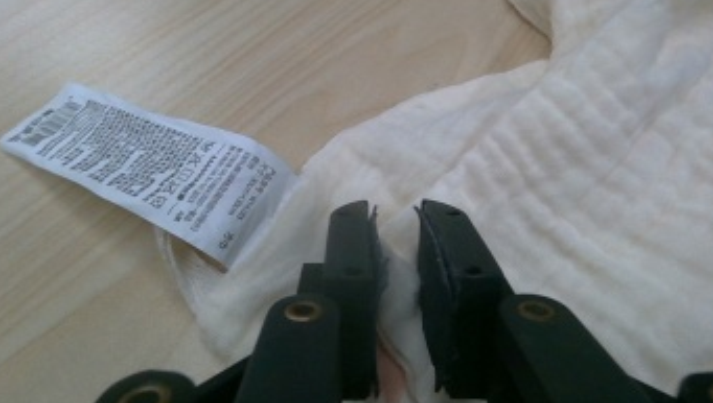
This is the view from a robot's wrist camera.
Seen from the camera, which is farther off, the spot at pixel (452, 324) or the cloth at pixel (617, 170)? The cloth at pixel (617, 170) is the farther one.
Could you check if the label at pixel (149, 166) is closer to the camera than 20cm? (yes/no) Yes
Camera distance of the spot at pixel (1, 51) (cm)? Close to 15.3cm.
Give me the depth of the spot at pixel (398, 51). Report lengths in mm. The camera is 159mm from the spot at pixel (398, 51).
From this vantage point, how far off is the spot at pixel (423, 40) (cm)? It's about 16.2cm away.
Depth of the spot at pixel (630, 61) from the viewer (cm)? 14.6cm or so.
